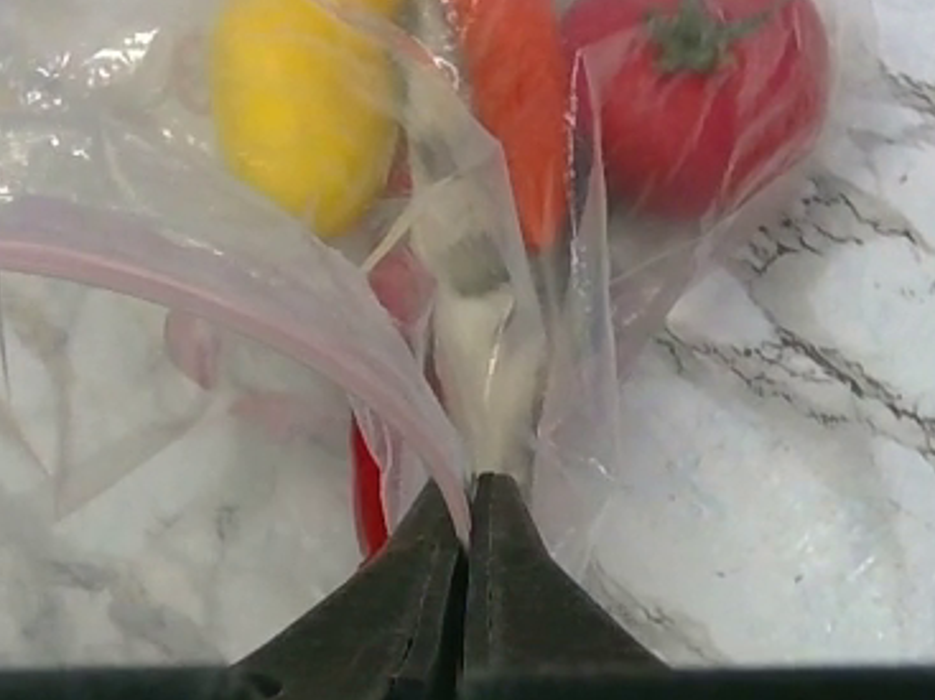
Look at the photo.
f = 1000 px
Would you agree or disagree with calling it a mistake to say the red tomato seen at (699, 39) is left of the gripper from the camera's view? Agree.
From the camera's view, which side of the red tomato seen at (699, 39), right or left, is nearer to the gripper? Left.
